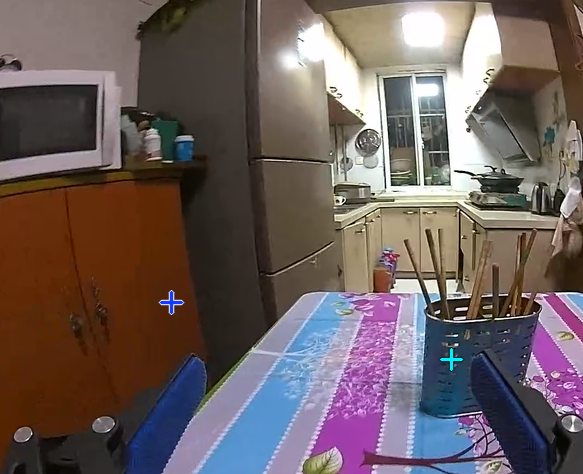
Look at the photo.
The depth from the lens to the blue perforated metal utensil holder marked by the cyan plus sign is 33.1 cm.
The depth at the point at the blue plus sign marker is 95.6 cm.
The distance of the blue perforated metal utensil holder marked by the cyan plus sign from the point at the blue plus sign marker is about 83.5 cm.
